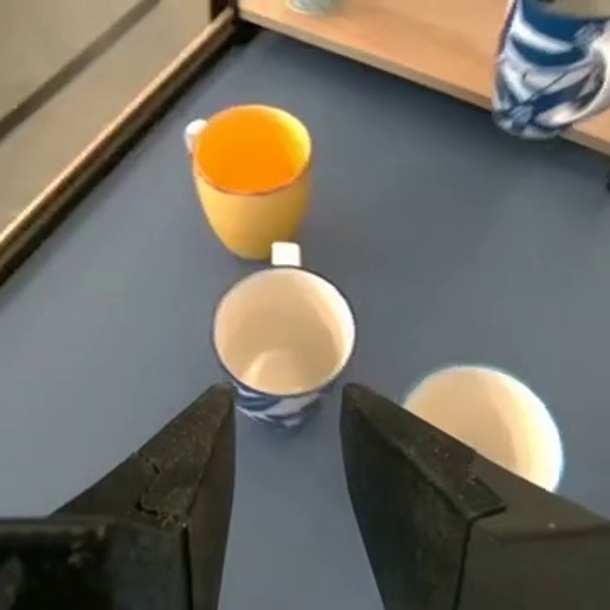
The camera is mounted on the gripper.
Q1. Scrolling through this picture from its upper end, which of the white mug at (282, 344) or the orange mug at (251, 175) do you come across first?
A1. The orange mug.

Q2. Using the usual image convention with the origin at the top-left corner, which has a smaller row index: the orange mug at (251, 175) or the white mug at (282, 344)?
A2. The orange mug.

